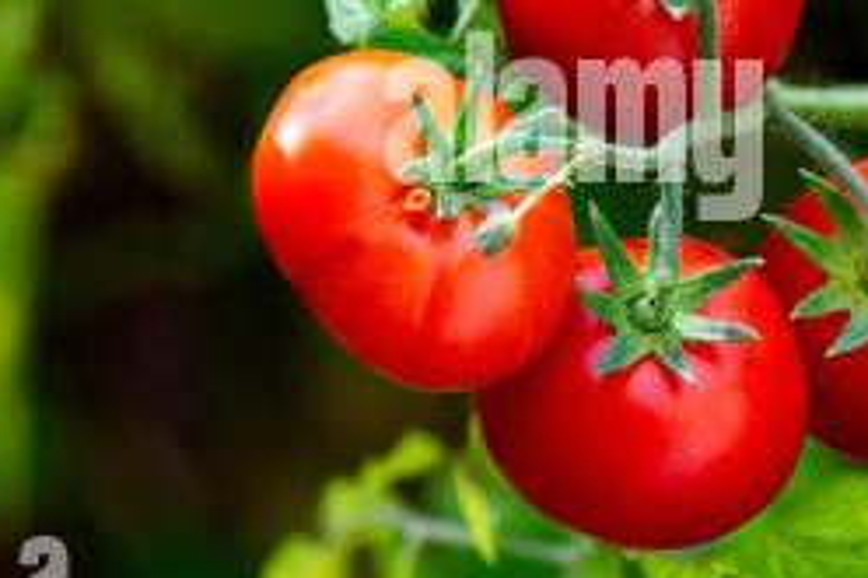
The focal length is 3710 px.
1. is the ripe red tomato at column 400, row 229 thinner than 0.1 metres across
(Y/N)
Y.
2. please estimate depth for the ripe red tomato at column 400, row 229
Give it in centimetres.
It's 67 centimetres away.
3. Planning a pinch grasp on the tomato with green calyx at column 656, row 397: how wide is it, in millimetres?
59 millimetres or so.
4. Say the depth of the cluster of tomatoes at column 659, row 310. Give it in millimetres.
Looks like 682 millimetres.
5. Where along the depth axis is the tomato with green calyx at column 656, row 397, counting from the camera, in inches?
Somewhere near 27 inches.
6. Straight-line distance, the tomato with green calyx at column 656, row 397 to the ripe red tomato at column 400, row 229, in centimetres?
Just about 6 centimetres.
